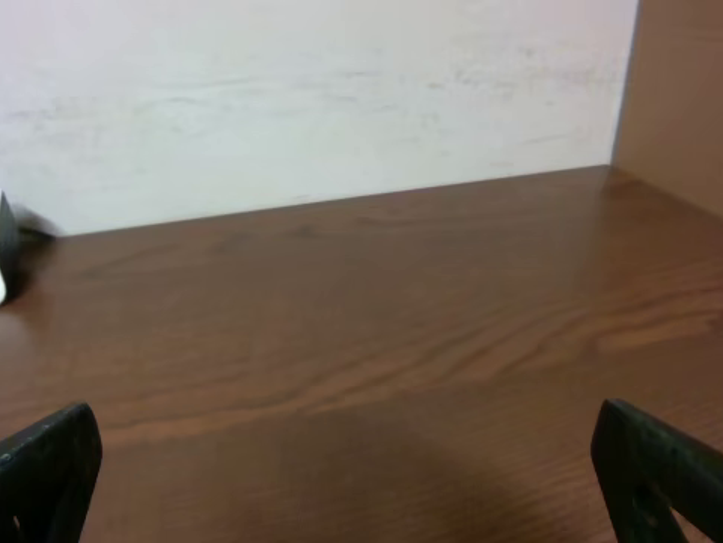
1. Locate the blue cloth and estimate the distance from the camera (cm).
I can't find the blue cloth in this picture.
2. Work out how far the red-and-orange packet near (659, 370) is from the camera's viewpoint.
I can't spot any red-and-orange packet.
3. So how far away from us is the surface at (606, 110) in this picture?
Estimated at 60.8 cm.
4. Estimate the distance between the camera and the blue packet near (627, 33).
The camera can't see the blue packet from here.
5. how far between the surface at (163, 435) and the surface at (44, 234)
Looks like 37.5 cm.
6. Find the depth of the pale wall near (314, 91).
The depth is 52.6 cm.
